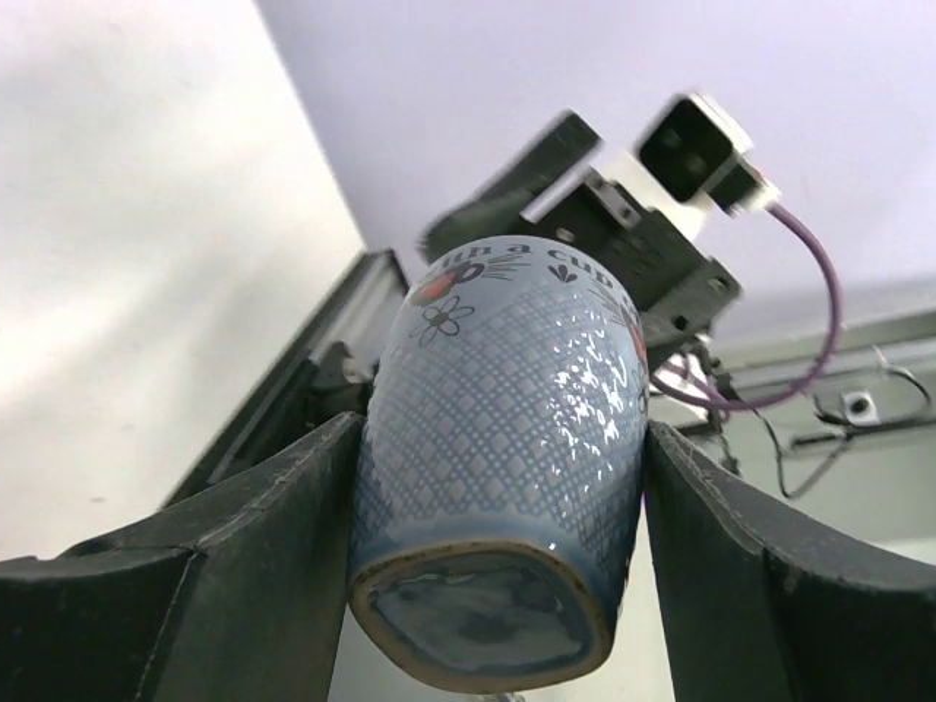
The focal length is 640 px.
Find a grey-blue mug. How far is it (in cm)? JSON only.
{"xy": [497, 486], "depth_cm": 10.1}
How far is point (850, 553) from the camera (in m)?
0.072
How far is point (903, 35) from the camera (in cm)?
67.4
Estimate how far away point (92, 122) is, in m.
0.428
